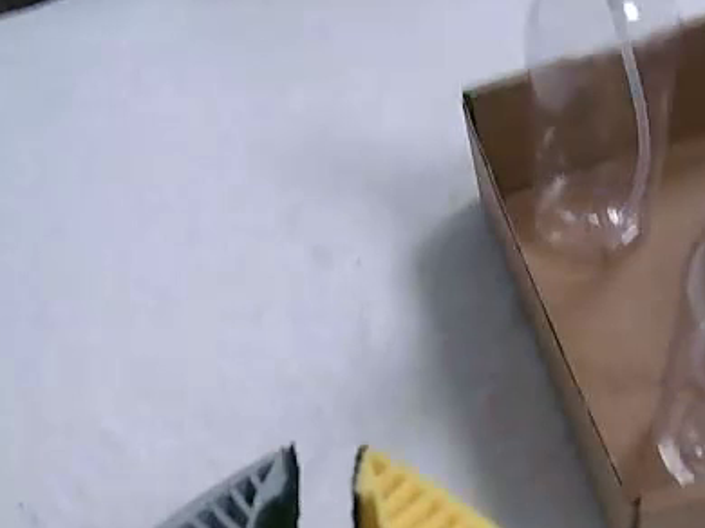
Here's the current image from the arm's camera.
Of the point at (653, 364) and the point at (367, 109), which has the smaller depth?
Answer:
The point at (653, 364) is closer to the camera.
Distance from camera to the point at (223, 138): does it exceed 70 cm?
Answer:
No.
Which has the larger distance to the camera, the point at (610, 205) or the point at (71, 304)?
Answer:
The point at (71, 304), I'd say.
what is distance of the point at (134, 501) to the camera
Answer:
About 31.2 cm.
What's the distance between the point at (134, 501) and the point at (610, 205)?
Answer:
Somewhere around 21.1 cm.
